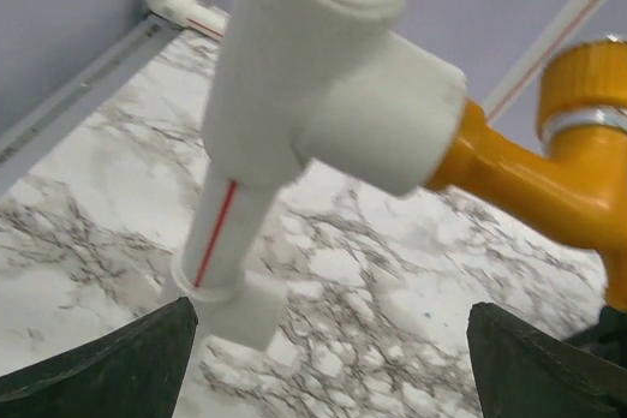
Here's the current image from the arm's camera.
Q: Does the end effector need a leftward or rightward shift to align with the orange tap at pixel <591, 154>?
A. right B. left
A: A
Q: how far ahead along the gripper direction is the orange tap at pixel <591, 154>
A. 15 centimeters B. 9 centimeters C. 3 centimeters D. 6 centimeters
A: C
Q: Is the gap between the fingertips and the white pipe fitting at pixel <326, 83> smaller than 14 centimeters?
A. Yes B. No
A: A
